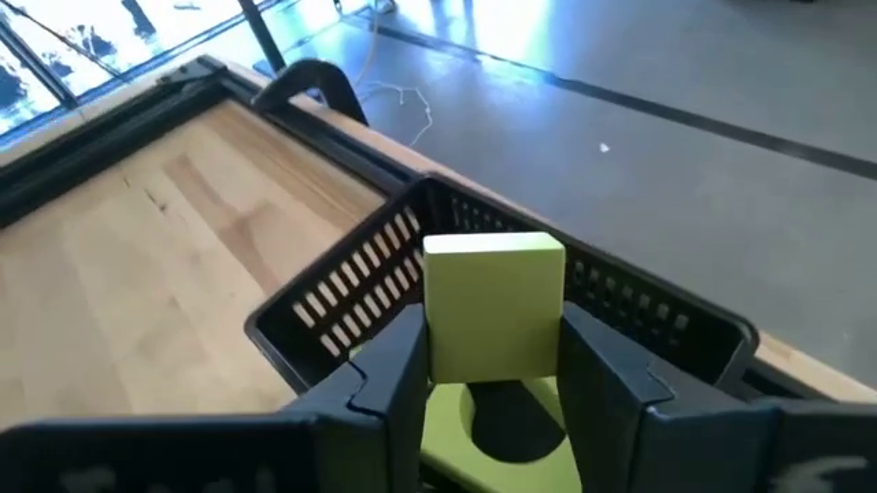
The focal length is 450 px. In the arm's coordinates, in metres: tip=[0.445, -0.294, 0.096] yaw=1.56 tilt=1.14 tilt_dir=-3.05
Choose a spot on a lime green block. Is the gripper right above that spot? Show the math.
Lime green block: pixel (493, 308)
Where the gripper would land: (491, 323)
Error right in the image ≈ 0.002 m
Error up in the image ≈ -0.005 m (measured parallel to the ground, though from here the point appears above the landing spot)
Image right, in the arm's axes = (cos(yaw), sin(yaw)) = (cos(1.56), sin(1.56)) = (0.011, 1.000)
Image up, in the arm's axes = (-sin(yaw), cos(yaw)) = (-1.000, 0.011)
Move = error right · image right + error up · image up = 0.002 · (0.011, 1.000) + (-0.005) · (-1.000, 0.011) = (0.005, 0.002) m
Target = tip + move = (0.445, -0.294) + (0.005, 0.002) = (0.450, -0.292) m
Length of the move = √(0.005² + 0.002²) = 0.005 m
Lined up (within 0.02 m)? 0.005 < 0.02, so yes
